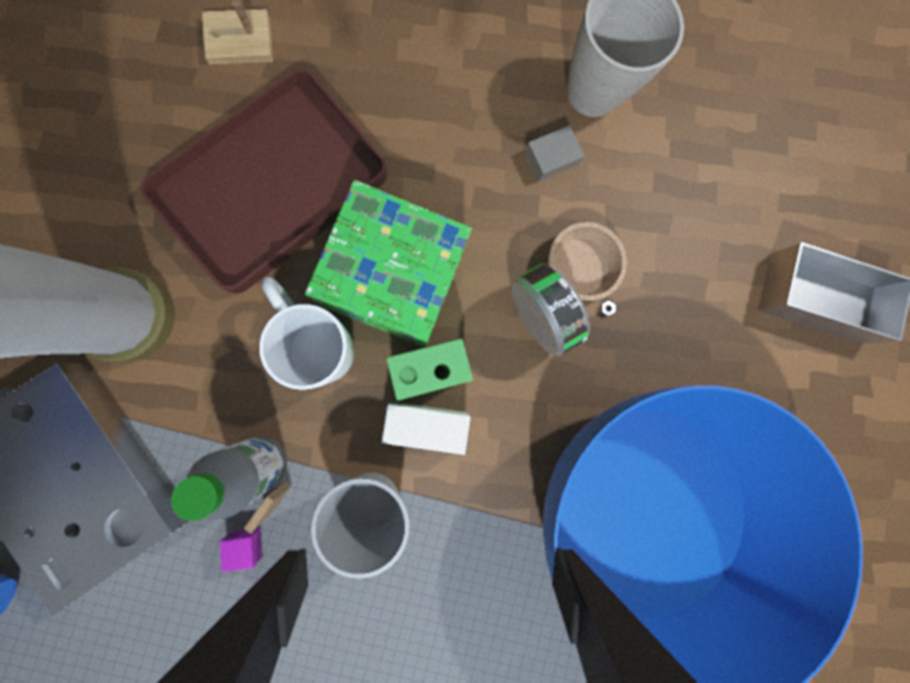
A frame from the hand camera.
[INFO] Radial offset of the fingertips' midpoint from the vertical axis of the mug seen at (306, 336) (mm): 124 millimeters
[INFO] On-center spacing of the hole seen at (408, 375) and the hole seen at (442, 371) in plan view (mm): 29 millimeters
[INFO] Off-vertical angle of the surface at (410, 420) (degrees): 90°
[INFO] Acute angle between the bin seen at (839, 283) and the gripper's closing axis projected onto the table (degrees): 16°
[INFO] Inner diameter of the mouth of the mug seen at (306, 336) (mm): 66 millimeters
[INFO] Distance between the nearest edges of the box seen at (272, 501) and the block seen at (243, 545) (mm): 16 millimeters
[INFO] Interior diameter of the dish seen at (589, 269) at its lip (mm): 71 millimeters
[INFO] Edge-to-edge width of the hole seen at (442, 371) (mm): 14 millimeters
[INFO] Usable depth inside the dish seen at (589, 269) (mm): 21 millimeters
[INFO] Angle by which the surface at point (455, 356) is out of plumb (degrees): 90°
